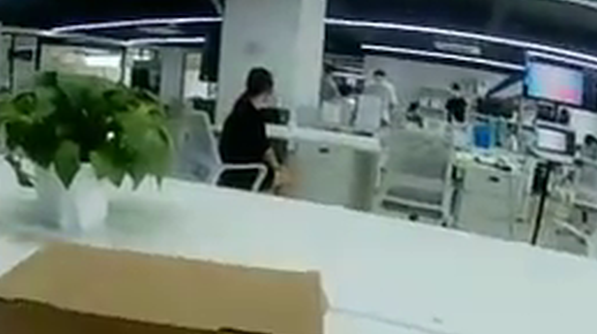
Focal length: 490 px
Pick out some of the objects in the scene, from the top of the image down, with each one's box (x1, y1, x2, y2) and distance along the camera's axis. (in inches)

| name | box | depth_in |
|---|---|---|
| computer monitor | [523, 58, 588, 108] | 105.3 |
| computer monitor | [535, 124, 574, 154] | 111.7 |
| white office chair | [376, 129, 454, 226] | 122.2 |

